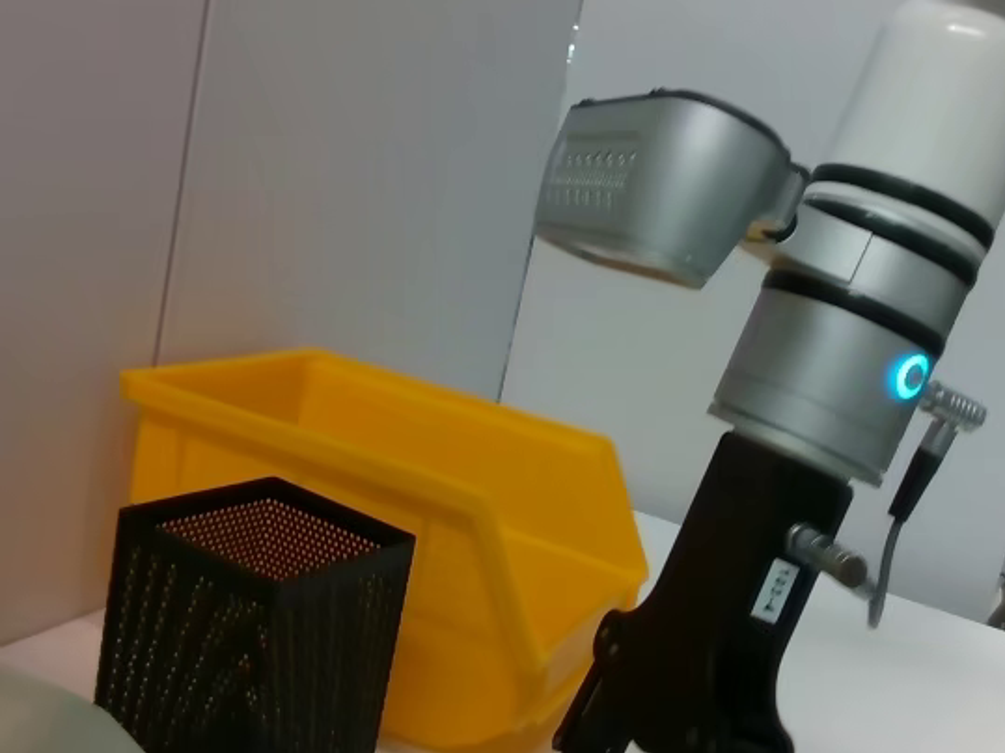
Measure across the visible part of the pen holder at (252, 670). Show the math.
True span ≈ 9.9 cm
Opposite edges: (104, 630), (391, 669)
Apparent span = √((391 - 104)² + (669 - 630)²) = 290 px
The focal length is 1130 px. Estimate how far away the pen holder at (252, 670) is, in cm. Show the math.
Depth = focal length × true span / apparent span = 1130 × 9.9 / 290 = 38.6 cm
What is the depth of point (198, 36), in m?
0.503
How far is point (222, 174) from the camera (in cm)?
54.0
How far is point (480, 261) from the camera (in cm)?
82.0
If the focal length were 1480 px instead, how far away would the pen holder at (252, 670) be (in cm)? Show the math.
Depth = focal length × true span / apparent span = 1480 × 9.9 / 290 = 50.5 cm
